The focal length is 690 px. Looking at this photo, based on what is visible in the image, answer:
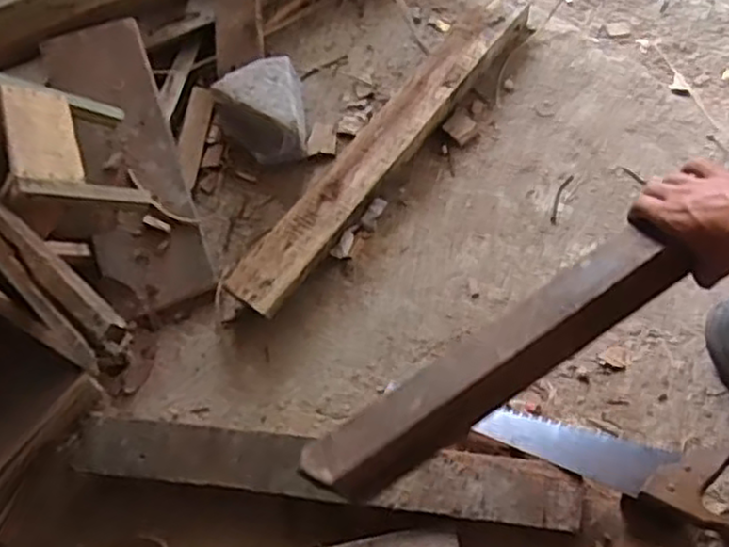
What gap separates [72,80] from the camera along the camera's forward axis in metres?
0.955

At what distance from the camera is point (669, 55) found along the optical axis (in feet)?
3.209

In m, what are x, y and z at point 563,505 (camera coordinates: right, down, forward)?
(0.195, 0.222, 0.660)

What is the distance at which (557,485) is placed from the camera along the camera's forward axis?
668 mm

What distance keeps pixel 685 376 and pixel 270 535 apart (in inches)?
18.33

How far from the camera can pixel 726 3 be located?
1025 mm

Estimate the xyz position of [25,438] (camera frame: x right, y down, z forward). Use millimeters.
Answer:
(-346, 170, 827)

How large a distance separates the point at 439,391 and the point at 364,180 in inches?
13.77

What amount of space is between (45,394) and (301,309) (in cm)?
28.2

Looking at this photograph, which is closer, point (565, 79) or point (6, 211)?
point (6, 211)

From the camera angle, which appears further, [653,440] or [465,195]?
[465,195]

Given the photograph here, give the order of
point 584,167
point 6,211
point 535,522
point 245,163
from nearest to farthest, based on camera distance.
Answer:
1. point 535,522
2. point 6,211
3. point 584,167
4. point 245,163

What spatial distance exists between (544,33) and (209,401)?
27.11 inches

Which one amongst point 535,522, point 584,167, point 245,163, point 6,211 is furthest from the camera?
point 245,163

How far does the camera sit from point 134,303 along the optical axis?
0.869m

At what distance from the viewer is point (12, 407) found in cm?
83.1

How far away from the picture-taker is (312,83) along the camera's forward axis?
3.342ft

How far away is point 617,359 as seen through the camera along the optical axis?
75.4cm

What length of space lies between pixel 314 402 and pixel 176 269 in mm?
237

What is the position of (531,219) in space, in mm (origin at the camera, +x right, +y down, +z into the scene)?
(215, -69, 857)

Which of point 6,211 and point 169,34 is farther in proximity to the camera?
point 169,34

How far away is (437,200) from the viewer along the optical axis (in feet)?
2.910

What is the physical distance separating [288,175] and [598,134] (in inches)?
16.59
